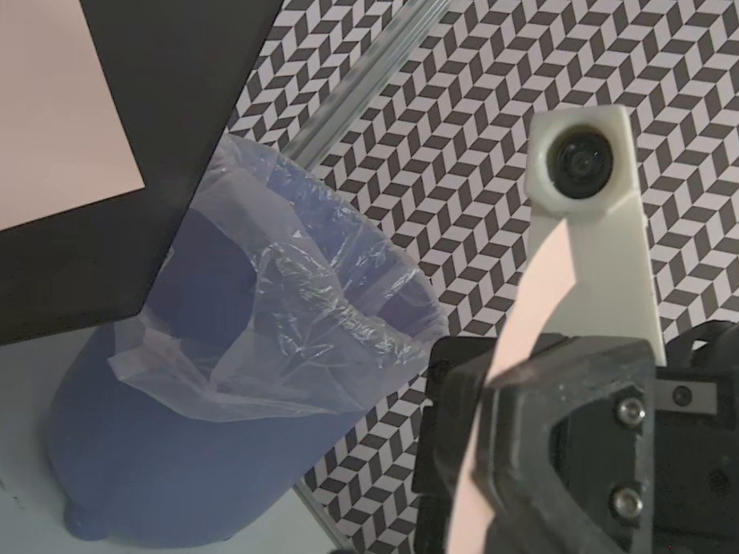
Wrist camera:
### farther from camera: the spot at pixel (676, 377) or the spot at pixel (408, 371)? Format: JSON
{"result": "spot at pixel (408, 371)"}

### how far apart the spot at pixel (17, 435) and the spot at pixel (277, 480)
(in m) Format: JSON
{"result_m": 0.211}

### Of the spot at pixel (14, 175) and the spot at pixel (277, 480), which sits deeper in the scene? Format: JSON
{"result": "spot at pixel (277, 480)"}

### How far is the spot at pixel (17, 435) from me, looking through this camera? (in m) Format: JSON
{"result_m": 0.506}

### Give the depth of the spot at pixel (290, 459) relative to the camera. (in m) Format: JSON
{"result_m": 0.465}

